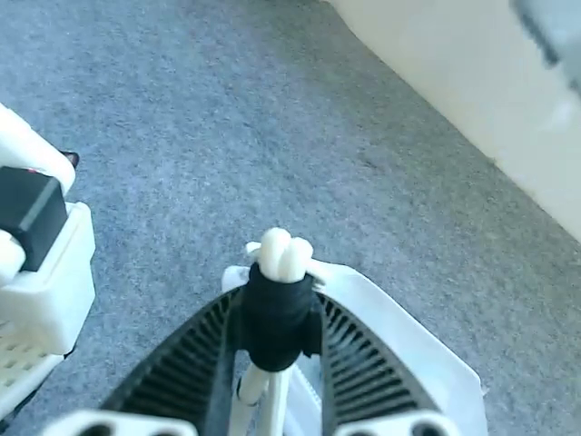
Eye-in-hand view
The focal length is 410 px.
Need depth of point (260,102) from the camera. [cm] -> Approximately 46.3 cm.
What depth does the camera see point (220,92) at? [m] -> Approximately 0.451 m.
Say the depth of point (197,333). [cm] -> Approximately 10.1 cm.
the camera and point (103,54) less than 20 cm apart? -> No.
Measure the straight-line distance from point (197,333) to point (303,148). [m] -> Approximately 0.348 m.
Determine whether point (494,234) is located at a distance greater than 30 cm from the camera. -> Yes.
